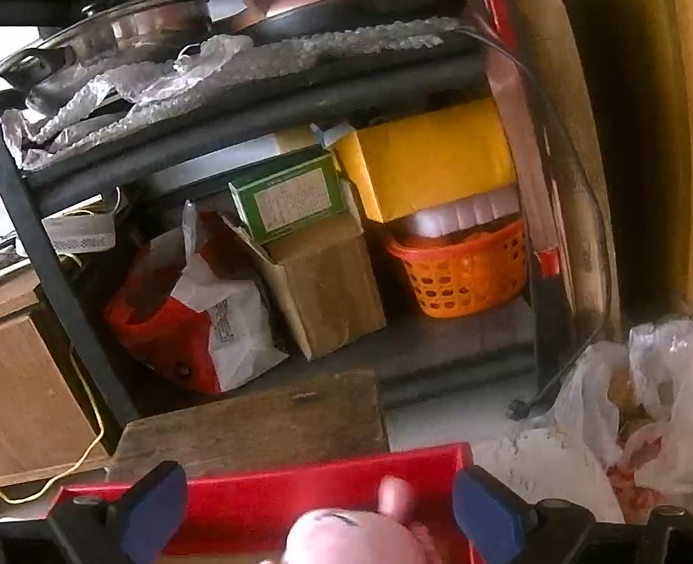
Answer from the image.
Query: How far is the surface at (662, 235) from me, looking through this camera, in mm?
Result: The camera is 693 millimetres from the surface at (662, 235).
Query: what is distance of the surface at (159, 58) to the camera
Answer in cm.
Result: Maybe 50.9 centimetres.
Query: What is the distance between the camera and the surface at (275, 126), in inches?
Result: Maybe 20.5 inches.
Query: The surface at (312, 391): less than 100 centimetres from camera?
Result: Yep
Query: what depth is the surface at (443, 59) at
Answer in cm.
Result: I'd say 49.7 centimetres.
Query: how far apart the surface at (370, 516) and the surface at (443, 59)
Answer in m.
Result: Around 0.433 metres, point to point.
